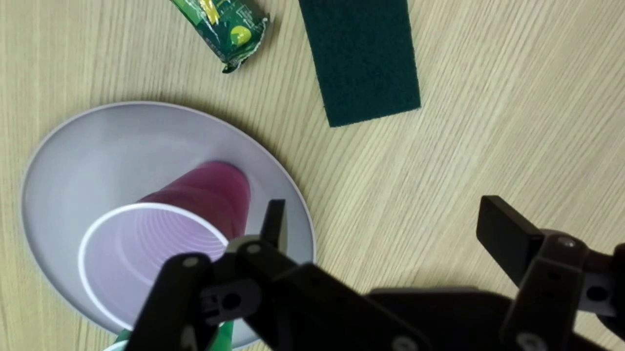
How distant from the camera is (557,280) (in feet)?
0.304

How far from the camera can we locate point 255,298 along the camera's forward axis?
115mm

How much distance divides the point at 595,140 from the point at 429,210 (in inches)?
5.46

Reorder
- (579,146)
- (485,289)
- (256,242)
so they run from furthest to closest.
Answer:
(485,289)
(579,146)
(256,242)

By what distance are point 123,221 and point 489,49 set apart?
0.273 meters

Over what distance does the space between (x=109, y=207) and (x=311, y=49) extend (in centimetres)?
23.2

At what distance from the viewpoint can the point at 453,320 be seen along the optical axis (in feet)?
0.288

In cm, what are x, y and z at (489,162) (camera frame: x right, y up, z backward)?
(14.3, 1.1, -29.5)

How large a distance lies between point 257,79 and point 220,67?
3.0cm

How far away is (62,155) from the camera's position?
11.99 inches

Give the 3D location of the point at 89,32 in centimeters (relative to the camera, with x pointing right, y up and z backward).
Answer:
(-17.2, 11.0, -27.4)

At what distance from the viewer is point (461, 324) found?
86mm

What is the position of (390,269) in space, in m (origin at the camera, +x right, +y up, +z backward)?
(0.072, -0.089, -0.339)

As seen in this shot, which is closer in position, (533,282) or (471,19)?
(533,282)

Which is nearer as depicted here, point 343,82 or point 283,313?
point 283,313

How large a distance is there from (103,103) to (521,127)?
33.8 cm

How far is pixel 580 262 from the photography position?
0.108m

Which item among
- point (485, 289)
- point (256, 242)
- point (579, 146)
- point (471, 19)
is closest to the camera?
point (256, 242)

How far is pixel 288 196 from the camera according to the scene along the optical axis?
307mm

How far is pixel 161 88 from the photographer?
288mm

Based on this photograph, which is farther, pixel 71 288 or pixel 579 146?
pixel 71 288

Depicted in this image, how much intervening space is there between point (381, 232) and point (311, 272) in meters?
0.237

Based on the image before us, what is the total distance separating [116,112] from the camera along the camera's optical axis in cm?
29.0
